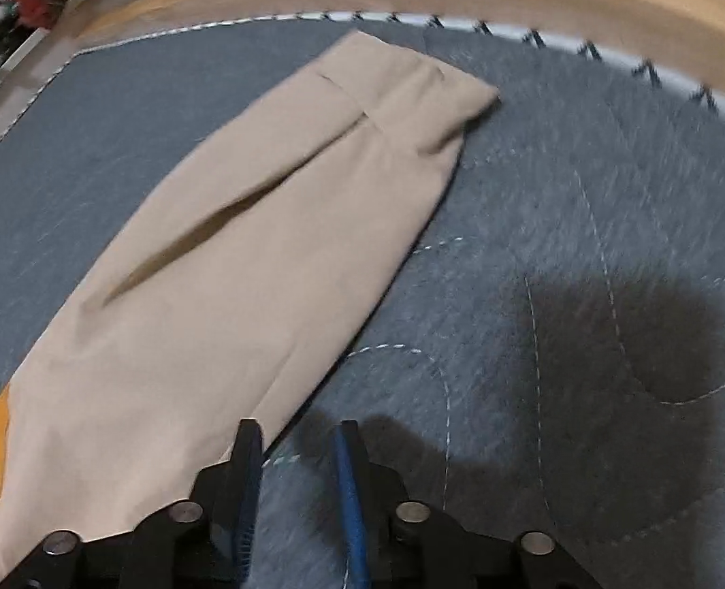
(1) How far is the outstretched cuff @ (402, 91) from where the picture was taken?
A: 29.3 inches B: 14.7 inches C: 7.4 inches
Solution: C
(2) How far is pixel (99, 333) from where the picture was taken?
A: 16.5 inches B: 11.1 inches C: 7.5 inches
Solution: C
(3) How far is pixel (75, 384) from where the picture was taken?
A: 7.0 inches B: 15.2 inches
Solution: A
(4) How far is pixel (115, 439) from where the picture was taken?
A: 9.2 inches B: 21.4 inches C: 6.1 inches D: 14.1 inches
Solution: C
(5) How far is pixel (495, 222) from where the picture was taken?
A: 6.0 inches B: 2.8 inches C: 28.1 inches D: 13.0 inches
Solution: A
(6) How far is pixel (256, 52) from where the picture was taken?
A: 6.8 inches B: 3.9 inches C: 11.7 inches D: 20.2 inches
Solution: C
